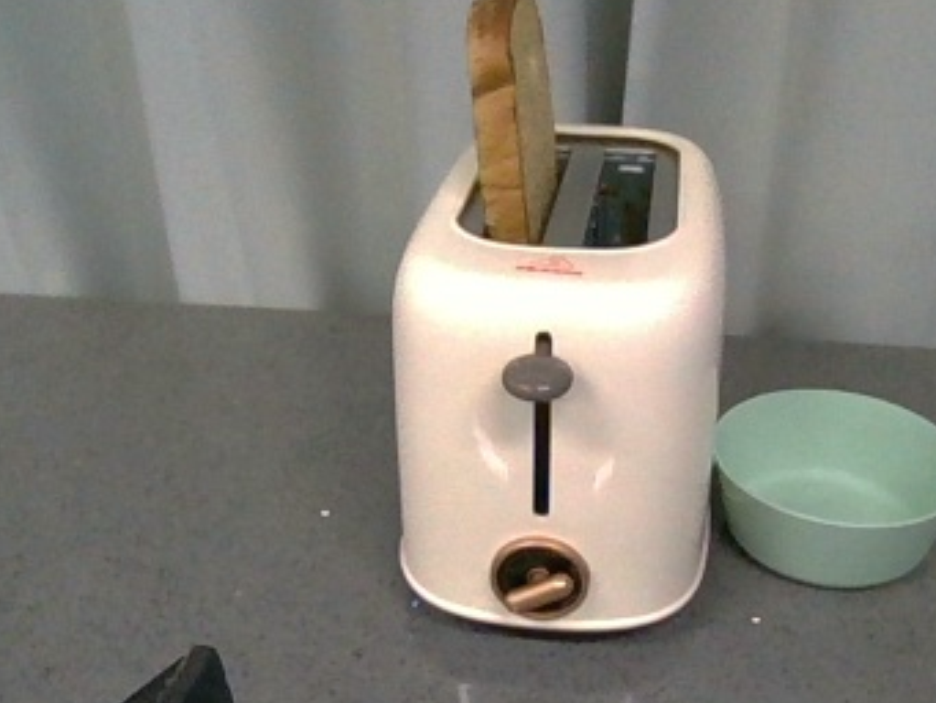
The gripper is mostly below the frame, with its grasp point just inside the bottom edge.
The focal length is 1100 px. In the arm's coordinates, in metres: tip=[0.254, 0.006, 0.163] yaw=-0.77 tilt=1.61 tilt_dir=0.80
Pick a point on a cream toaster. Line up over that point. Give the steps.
Cream toaster: pixel (561, 396)
Going straight down, the gripper lands: below the image
Gap right in the image ≈ -0.004 m
Gap up in the image ≈ 0.262 m
Image right, in the arm's axes = (cos(yaw), sin(yaw)) = (cos(-0.77), sin(-0.77)) = (0.718, -0.696)
Image up, in the arm's axes = (-sin(yaw), cos(yaw)) = (0.696, 0.718)
Move = gap right × image right + gap up × image up = -0.004 × (0.718, -0.696) + 0.262 × (0.696, 0.718) = (0.179, 0.191) m
Target = tip + move = (0.254, 0.006) + (0.179, 0.191) = (0.433, 0.197) m
Distance to move = √(0.179² + 0.191²) = 0.262 m
Already lined up (within 0.02 m)? 0.262 ≥ 0.02, so no
